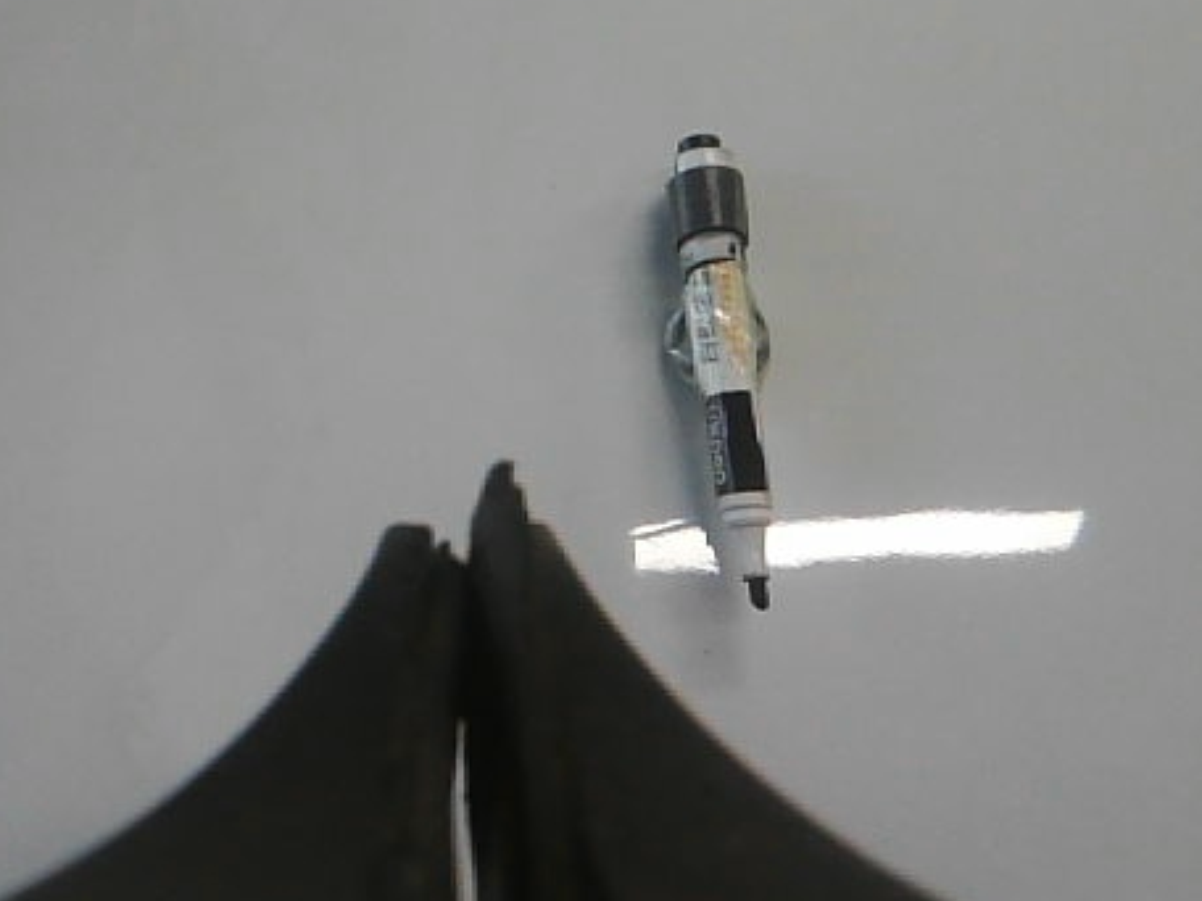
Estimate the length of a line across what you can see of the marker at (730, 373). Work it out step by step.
Physical size ≈ 13.7 cm
Edge pixels: (698, 134), (763, 607)
Size in the image = √((763 − 698)² + (607 − 134)²) = 477 px
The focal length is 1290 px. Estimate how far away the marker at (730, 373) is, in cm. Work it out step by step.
Depth = focal length × physical size ÷ size in the image = 1290 × 13.7 ÷ 477 = 37.1 cm
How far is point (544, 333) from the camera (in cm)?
39.0
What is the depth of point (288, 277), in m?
0.399
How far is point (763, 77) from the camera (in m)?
0.407
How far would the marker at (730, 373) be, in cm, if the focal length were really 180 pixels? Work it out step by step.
Depth = focal length × physical size ÷ size in the image = 180 × 13.7 ÷ 477 = 5.2 cm
